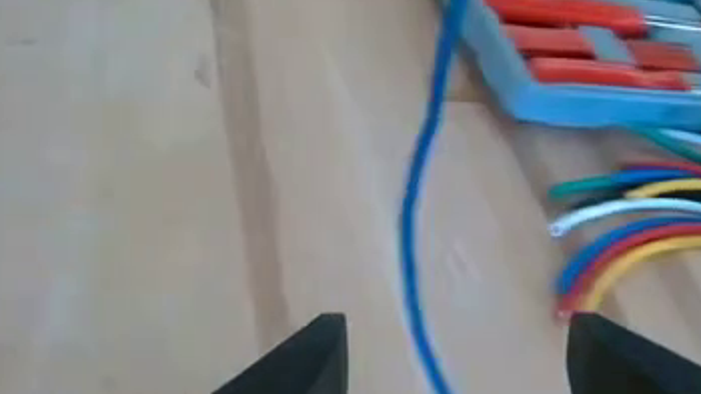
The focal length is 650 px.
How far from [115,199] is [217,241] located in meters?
0.033

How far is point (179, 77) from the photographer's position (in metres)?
0.245

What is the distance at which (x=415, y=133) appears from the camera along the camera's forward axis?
0.259 meters

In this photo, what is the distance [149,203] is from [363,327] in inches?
3.00

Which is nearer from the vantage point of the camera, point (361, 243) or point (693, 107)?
point (361, 243)

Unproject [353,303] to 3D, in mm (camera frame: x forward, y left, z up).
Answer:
(200, -1, -33)

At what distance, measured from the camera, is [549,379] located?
199 millimetres

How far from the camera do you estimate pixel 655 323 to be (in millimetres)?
226

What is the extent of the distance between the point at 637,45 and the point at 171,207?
0.246 meters

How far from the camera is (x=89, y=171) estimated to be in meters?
0.207

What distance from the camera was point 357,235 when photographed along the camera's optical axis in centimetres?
21.8

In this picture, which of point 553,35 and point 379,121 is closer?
point 379,121

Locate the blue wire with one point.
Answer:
[409, 221]

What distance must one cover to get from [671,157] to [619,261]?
87 millimetres

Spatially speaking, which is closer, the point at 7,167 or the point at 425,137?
the point at 7,167

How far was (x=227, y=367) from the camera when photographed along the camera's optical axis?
17.6 cm

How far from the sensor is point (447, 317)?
205 millimetres

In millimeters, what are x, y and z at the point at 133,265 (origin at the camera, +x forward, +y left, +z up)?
(189, 62, -20)
